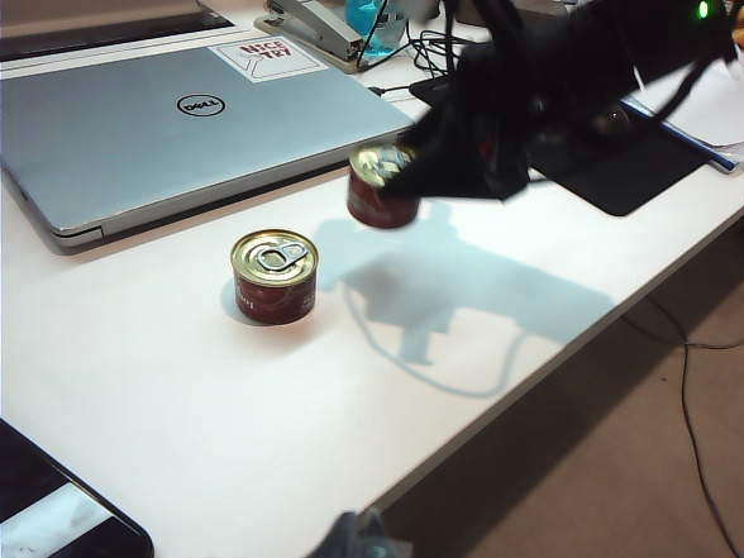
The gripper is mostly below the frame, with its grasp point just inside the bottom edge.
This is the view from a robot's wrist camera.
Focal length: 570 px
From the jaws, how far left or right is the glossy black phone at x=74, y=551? 14.1 cm to the left to line up with the glossy black phone at x=74, y=551.
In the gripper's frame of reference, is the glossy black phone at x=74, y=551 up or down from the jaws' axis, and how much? Roughly 13.7 cm down.
